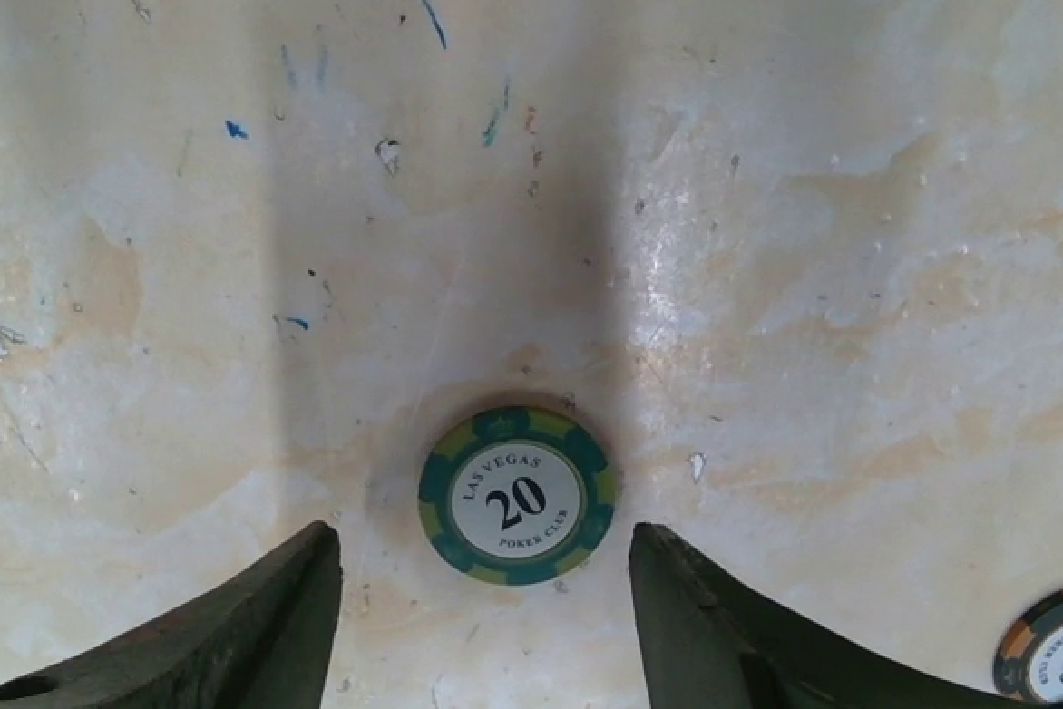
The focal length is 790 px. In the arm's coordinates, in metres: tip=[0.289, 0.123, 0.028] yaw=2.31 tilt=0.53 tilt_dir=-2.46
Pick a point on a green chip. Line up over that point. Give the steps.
Green chip: at (517, 483)
Going straight down, the gripper lands at: (488, 508)
Offset right in the image ≈ 0.006 m
Offset up in the image ≈ 0.005 m
Image right, in the arm's axes = (cos(yaw), sin(yaw)) = (cos(2.31), sin(2.31)) = (-0.674, 0.739)
Image up, in the arm's axes = (-sin(yaw), cos(yaw)) = (-0.739, -0.674)
Move = offset right * image right + offset up * image up = 0.006 * (-0.674, 0.739) + 0.005 * (-0.739, -0.674) = (-0.008, 0.001) m
Target = tip + move = (0.289, 0.123) + (-0.008, 0.001) = (0.281, 0.124) m
Distance to move = sqrt((-0.008)^2 + 0.001^2) = 0.008 m
Lined up already (within 0.02 m)? 0.008 < 0.02, so yes
